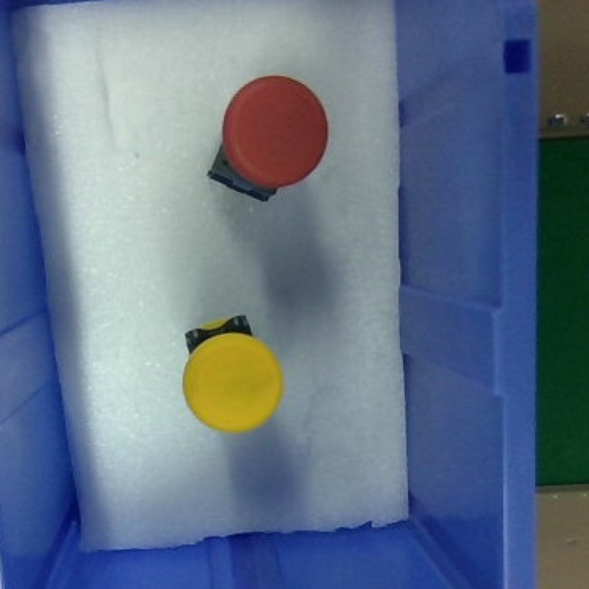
**To pick up the red button at (275,121), how wide is it across in inches? Tell me briefly.**
A gripper closing on the red button at (275,121) needs an opening of about 1.5 in.

**For my lab report, what is the width of the yellow button at (232,372) in inches? Tell me briefly.**
Measured across, the yellow button at (232,372) comes to 1.5 in.

